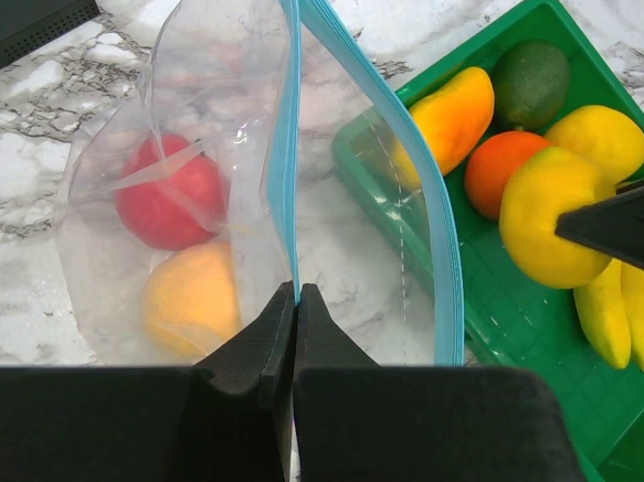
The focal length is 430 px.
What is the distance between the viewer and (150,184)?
0.28m

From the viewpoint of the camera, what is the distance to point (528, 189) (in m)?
0.25

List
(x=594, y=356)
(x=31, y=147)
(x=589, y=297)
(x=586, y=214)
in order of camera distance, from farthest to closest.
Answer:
(x=594, y=356) → (x=589, y=297) → (x=31, y=147) → (x=586, y=214)

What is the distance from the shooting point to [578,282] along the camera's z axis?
252 mm

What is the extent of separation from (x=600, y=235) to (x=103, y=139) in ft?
1.09

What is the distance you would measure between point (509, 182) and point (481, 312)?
145 millimetres

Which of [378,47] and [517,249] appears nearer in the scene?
[517,249]

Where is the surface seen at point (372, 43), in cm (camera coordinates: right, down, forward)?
(4.6, -17.9, 38.8)

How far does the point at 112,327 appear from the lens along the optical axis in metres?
0.31

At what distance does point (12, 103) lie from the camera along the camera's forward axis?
1.039ft

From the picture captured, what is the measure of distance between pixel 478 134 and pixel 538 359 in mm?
202

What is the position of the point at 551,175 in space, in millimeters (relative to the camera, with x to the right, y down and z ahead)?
(129, -37, 241)

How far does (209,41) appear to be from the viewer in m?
0.34

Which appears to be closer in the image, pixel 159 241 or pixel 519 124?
pixel 159 241

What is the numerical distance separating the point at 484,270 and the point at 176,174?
264 millimetres

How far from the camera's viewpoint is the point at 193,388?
0.121 ft

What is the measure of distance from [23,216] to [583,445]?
488mm

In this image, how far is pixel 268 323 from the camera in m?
0.10

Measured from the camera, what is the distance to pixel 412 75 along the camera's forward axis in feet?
1.29

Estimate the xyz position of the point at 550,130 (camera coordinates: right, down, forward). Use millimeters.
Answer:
(195, -94, 366)

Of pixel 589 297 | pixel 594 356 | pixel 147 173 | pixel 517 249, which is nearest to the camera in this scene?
pixel 517 249

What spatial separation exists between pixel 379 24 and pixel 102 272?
0.32 m

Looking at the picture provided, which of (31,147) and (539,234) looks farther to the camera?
(31,147)
